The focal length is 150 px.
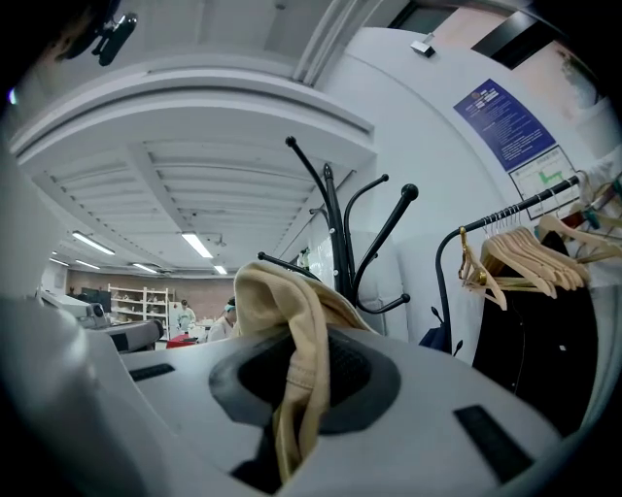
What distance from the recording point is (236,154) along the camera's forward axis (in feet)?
3.636

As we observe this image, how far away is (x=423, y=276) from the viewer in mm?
656

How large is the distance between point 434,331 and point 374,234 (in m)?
0.509

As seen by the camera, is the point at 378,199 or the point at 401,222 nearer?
the point at 401,222

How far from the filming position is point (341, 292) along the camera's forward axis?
0.280 metres

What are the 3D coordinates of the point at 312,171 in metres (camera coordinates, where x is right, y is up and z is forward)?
(0.003, 0.166, 0.289)

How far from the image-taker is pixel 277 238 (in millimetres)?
3037

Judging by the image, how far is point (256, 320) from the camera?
0.097 m

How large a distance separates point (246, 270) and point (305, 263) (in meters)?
0.982

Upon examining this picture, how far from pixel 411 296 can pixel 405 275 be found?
0.126 m

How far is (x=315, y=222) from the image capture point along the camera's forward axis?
1950mm

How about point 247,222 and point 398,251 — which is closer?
point 398,251

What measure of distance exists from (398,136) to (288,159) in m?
0.963

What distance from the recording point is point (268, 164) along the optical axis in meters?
1.286

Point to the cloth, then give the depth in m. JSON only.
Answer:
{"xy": [283, 301], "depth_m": 0.088}

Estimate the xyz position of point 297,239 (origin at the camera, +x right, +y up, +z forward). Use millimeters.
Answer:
(-229, 175, 2522)

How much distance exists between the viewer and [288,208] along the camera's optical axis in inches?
80.67

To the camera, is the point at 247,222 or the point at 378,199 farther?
the point at 247,222
